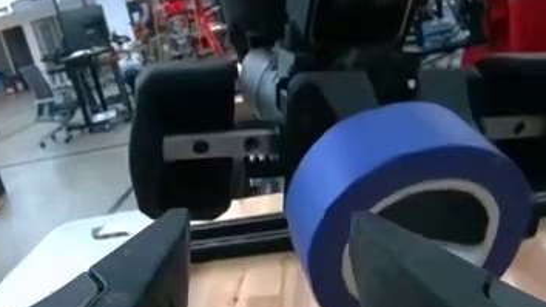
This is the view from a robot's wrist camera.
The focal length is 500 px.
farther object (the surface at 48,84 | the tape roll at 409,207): the surface at 48,84
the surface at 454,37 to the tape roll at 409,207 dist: 164 cm
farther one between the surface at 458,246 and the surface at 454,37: the surface at 454,37
